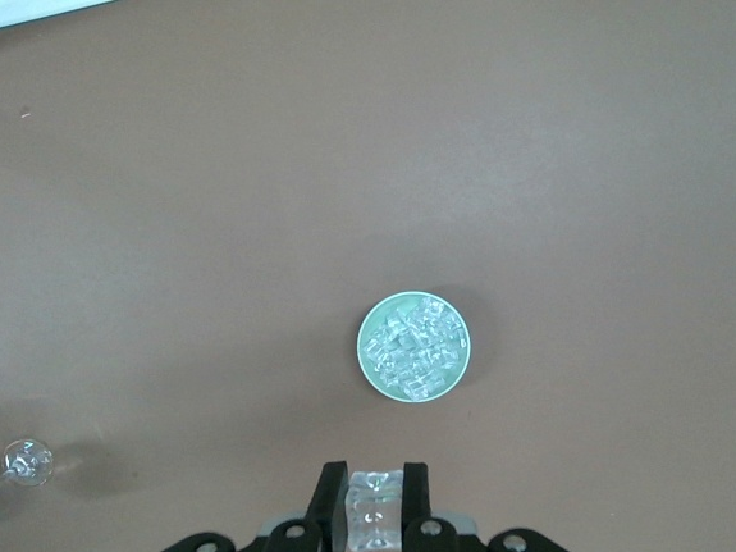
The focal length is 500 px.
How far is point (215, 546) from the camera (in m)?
0.109
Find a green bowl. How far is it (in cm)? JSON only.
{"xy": [416, 386], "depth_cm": 59.6}
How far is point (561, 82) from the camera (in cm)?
58.9
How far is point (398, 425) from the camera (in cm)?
65.2
